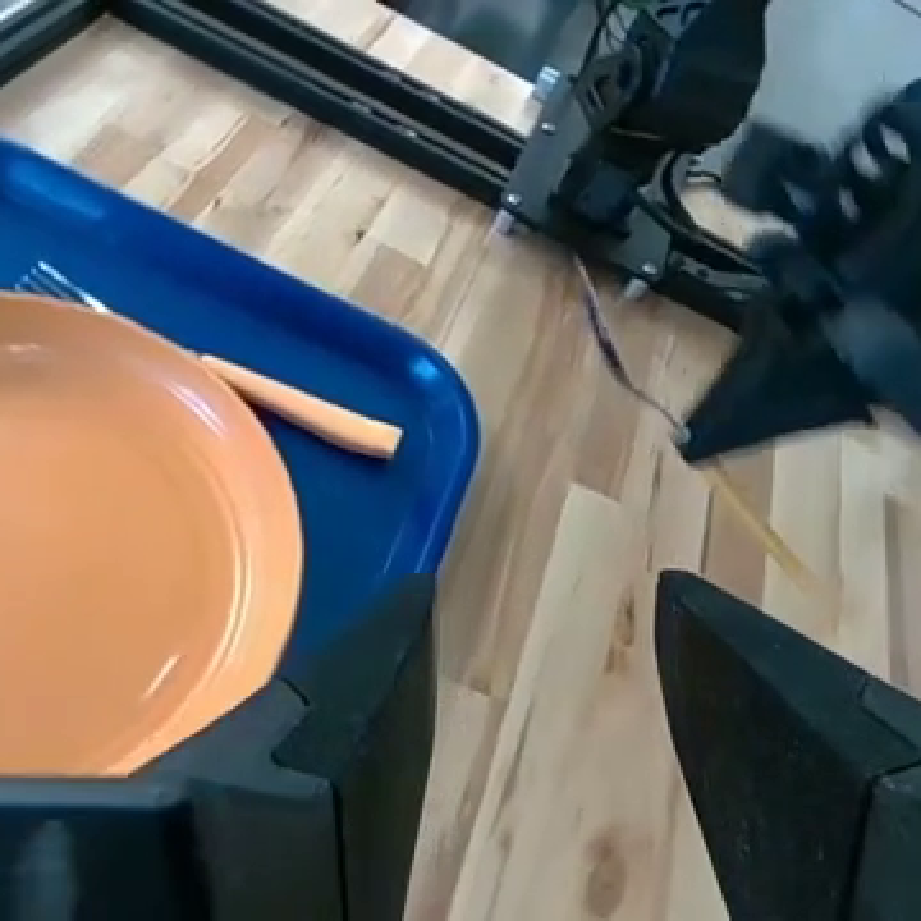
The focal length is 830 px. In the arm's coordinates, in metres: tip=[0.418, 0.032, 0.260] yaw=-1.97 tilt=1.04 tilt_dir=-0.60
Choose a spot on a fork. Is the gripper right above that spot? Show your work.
Fork: at (341, 425)
Spot straight below the gripper: below the image
Offset right in the image ≈ -0.004 m
Offset up in the image ≈ 0.234 m
Image right, in the arm's axes = (cos(yaw), sin(yaw)) = (cos(-1.97), sin(-1.97)) = (-0.389, -0.921)
Image up, in the arm's axes = (-sin(yaw), cos(yaw)) = (0.921, -0.389)
Move = offset right · image right + offset up · image up = -0.004 · (-0.389, -0.921) + 0.234 · (0.921, -0.389) = (0.217, -0.087) m
Target = tip + move = (0.418, 0.032) + (0.217, -0.087) = (0.635, -0.055) m
Length of the move = √(0.217² + (-0.087)²) = 0.234 m
Lined up (within 0.02 m)? 0.234 ≥ 0.02, so no
